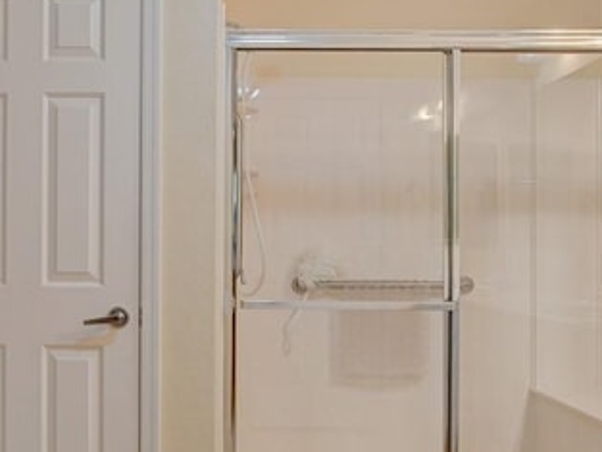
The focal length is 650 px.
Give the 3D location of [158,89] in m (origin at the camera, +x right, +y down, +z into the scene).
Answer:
(-0.45, -0.43, 2.00)

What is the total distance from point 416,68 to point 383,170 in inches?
19.1

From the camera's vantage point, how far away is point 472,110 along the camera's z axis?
2.67m

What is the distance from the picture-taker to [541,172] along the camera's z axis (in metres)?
2.88

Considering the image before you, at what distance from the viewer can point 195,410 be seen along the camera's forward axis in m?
2.02

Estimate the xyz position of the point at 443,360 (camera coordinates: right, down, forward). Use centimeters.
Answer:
(51, 49, 249)

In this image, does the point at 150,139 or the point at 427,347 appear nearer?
the point at 150,139

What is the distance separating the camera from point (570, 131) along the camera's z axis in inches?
114

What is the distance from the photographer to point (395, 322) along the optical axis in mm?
2814

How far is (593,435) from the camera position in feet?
9.15

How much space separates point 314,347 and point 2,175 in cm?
150

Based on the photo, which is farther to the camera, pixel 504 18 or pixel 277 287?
pixel 504 18

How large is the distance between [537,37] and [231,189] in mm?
1132

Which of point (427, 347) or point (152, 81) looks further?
point (427, 347)

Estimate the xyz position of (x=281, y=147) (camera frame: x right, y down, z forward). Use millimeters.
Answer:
(-90, -327, 2726)

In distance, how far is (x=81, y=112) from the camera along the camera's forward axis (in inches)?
77.5

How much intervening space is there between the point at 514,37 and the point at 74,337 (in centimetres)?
175

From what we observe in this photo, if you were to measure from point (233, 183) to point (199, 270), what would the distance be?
0.33 metres

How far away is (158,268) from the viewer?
2.00m

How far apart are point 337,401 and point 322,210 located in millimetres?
863

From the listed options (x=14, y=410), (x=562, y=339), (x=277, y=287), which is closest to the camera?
(x=14, y=410)

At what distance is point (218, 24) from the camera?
204cm

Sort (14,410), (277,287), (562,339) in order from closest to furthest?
(14,410), (277,287), (562,339)
